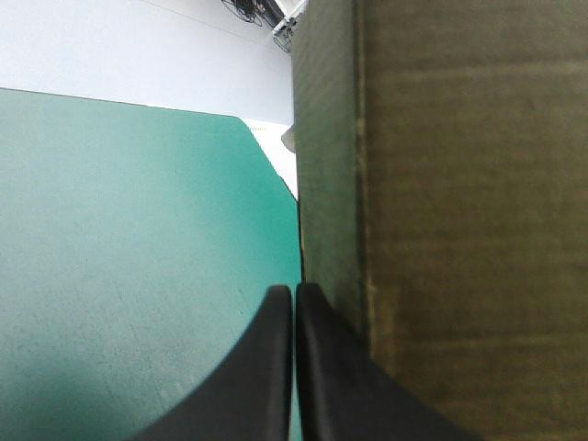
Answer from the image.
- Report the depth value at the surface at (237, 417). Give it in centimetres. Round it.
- 6 cm.
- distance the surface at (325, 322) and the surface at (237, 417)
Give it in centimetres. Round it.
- 3 cm.
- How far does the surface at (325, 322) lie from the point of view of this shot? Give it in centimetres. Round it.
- 9 cm.
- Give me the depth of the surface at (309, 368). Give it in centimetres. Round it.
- 8 cm.
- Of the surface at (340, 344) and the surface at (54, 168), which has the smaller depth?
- The surface at (340, 344).
